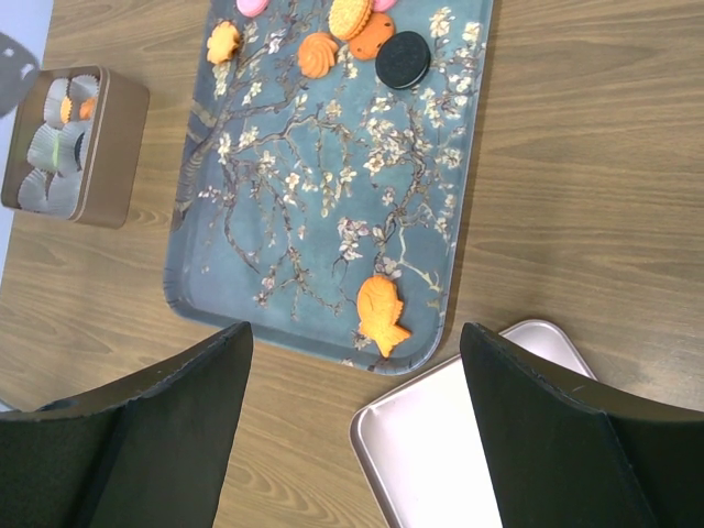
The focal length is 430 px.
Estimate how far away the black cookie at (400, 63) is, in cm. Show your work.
Real size ≈ 4.5 cm
Endpoints: (387, 84), (419, 36)
Size in the image = √((419 - 387)² + (84 - 36)²) = 58 px
Depth = focal length · real size / size in the image = 430 · 4.5 / 58 = 33.4 cm
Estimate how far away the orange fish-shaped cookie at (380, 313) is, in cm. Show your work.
Real size ≈ 6.0 cm
Endpoints: (371, 278), (390, 352)
Size in the image = √((390 - 371)² + (352 - 278)²) = 76 px
Depth = focal length · real size / size in the image = 430 · 6.0 / 76 = 33.9 cm
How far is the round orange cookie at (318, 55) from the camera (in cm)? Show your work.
Real size ≈ 4.1 cm
Endpoints: (318, 32), (318, 77)
Size in the image = 77 - 32 = 45 px
Depth = focal length · real size / size in the image = 430 · 4.1 / 45 = 39.2 cm
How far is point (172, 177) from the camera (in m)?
0.494
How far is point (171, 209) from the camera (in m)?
0.489
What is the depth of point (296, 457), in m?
0.384
